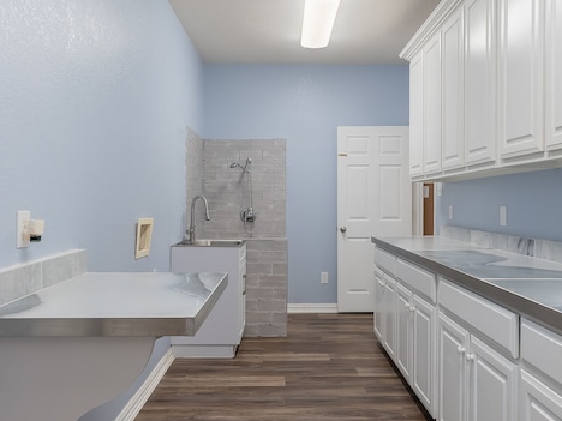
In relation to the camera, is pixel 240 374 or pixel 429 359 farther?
pixel 240 374

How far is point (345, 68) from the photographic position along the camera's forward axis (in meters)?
5.63

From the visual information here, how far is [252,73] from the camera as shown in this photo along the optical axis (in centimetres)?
562

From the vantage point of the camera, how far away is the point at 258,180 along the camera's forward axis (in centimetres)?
526

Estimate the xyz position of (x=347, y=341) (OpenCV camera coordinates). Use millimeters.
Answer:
(576, 1129, 4470)

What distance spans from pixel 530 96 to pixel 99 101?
6.21ft

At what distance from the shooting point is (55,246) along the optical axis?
6.47ft

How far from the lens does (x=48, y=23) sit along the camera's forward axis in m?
1.87

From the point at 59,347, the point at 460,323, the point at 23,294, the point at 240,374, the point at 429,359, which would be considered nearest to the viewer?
the point at 59,347

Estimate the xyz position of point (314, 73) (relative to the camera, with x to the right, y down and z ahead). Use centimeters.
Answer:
(36, -148, 563)

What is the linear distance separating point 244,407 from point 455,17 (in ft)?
8.58

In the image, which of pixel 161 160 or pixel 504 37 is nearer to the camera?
pixel 504 37

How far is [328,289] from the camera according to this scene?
567 centimetres

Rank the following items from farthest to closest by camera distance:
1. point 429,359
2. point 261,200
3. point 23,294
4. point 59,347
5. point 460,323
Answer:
1. point 261,200
2. point 429,359
3. point 460,323
4. point 23,294
5. point 59,347

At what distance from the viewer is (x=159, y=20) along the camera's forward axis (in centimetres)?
359

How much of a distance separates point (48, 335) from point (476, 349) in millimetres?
1536

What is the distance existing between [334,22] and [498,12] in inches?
78.5

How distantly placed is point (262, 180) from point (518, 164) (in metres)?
3.17

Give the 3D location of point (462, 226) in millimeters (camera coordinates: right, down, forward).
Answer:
(1349, 116, 3812)

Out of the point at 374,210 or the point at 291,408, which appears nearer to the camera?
the point at 291,408

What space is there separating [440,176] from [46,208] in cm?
253

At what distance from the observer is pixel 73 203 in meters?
2.14

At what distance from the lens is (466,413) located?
2123mm
